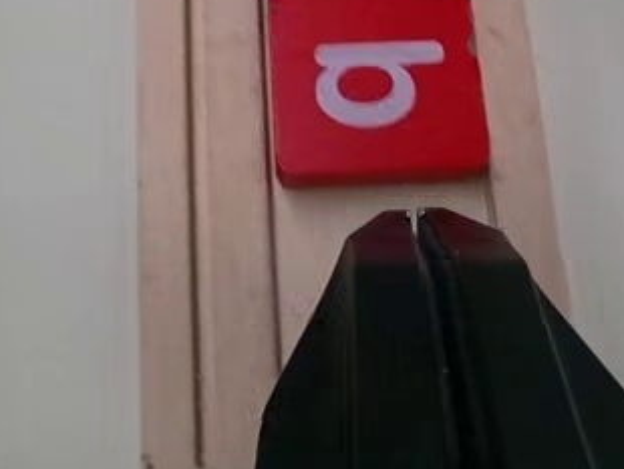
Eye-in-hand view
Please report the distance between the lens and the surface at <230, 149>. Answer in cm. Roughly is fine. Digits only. 12
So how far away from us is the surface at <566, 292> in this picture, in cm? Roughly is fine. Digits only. 12
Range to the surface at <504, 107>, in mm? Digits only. 119
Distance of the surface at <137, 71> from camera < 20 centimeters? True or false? True
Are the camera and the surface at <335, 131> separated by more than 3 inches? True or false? True
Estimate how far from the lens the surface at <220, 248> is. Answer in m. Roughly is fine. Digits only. 0.11
